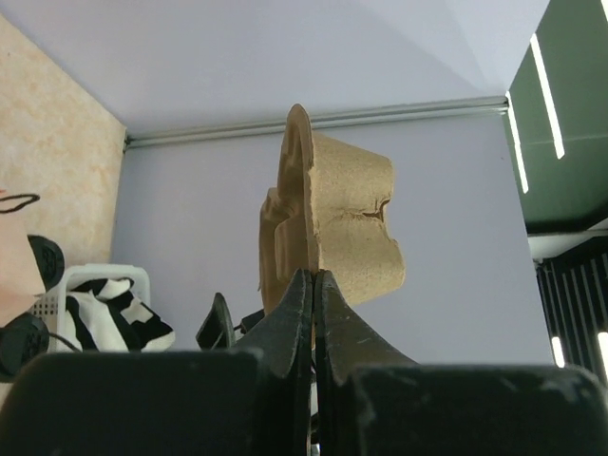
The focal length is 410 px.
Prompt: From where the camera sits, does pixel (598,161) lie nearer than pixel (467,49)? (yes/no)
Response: no

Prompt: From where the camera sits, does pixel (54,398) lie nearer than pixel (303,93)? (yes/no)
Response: yes

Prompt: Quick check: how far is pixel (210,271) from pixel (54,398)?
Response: Around 97.3cm.

